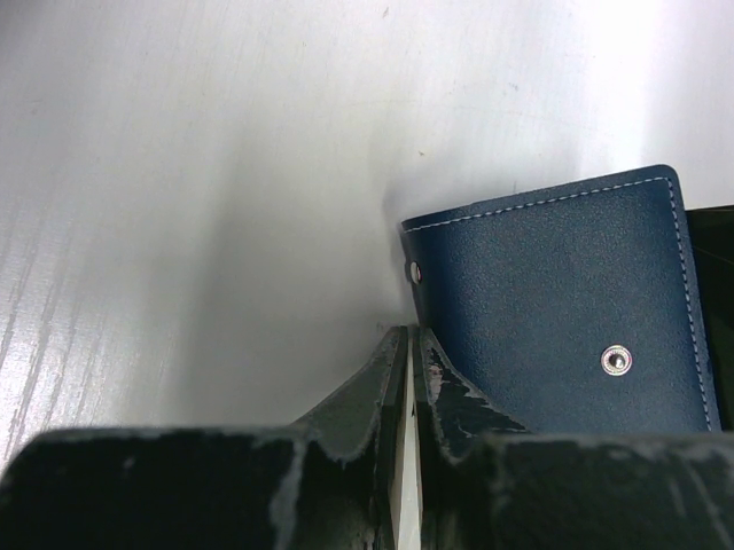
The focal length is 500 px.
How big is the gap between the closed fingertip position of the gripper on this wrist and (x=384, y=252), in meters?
0.027

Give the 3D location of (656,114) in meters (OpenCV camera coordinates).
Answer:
(0.128, -0.072, 0.207)

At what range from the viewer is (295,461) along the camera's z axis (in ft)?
0.109

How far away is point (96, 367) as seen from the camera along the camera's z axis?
123 millimetres

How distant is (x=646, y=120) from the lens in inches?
8.04

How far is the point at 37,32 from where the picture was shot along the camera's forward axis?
123 mm

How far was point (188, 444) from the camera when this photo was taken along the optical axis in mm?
35

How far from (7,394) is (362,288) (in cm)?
8.8

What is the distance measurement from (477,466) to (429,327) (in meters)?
0.106

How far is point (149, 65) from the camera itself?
0.431 feet

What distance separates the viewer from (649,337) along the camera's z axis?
12.9 centimetres

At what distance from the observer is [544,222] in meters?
0.130

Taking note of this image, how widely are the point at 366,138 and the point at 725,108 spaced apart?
0.649 ft

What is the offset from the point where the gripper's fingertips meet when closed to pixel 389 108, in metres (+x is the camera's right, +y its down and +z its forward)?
(-0.005, -0.072, 0.008)

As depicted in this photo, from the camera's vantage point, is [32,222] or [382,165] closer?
[32,222]

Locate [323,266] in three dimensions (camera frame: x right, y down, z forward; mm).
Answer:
(-12, -2, 145)

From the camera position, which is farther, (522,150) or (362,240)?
(522,150)

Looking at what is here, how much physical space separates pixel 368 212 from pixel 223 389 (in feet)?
0.212

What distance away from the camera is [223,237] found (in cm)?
13.5

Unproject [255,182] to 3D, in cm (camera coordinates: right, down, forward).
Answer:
(-3.0, -2.5, 13.9)

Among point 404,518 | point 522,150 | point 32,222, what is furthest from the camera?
point 522,150

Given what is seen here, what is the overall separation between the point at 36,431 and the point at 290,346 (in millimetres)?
59

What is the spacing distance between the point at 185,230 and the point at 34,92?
44mm

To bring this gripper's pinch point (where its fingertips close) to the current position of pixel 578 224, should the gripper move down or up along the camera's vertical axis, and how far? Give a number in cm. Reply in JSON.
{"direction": "up", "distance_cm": 3.3}

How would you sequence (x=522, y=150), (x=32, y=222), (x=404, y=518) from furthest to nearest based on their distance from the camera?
(x=522, y=150)
(x=404, y=518)
(x=32, y=222)

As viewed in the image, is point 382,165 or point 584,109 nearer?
point 382,165

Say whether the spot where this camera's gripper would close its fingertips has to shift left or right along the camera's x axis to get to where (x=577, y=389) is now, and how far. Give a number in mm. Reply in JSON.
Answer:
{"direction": "right", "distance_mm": 44}
